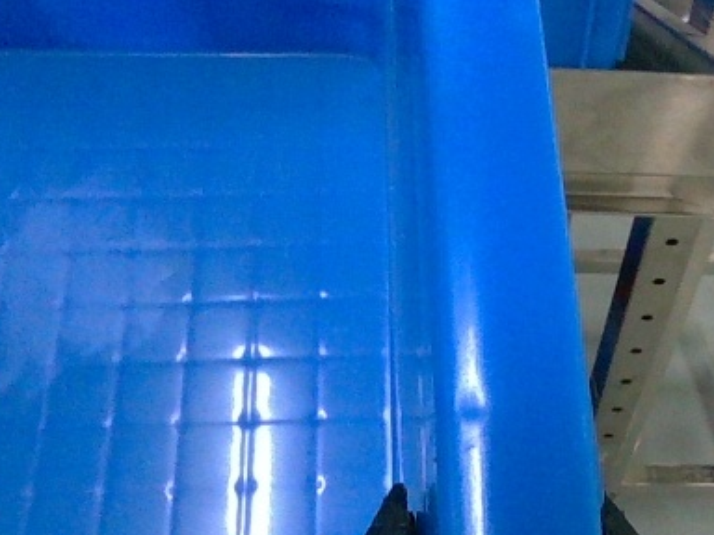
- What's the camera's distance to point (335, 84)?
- 0.291 m
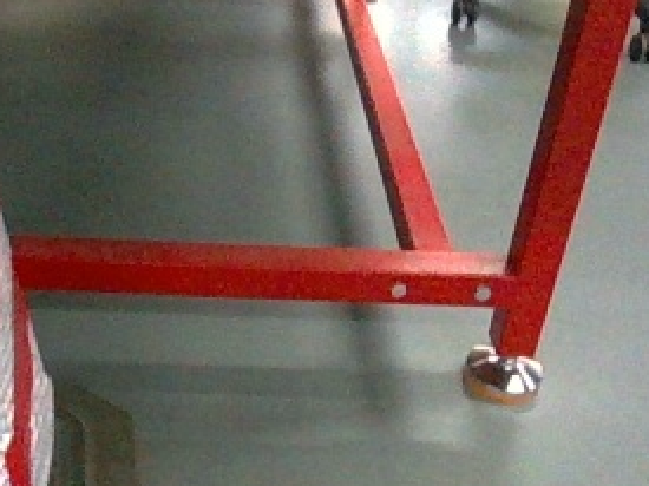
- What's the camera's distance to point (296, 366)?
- 1.007 m
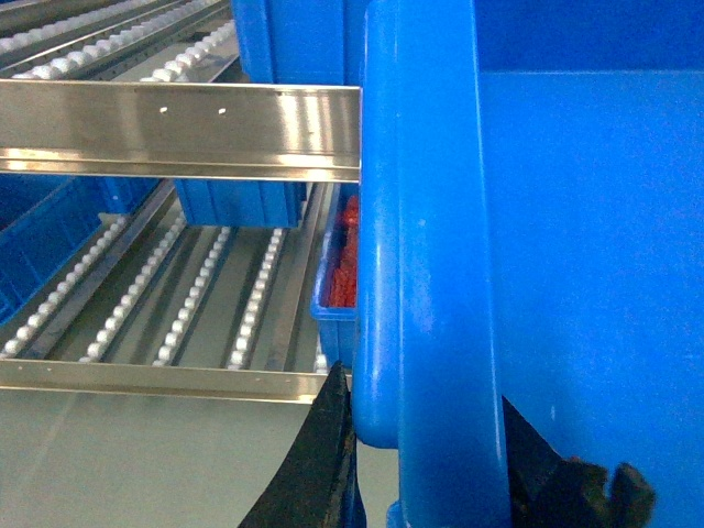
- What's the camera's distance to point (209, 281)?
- 1.052 m
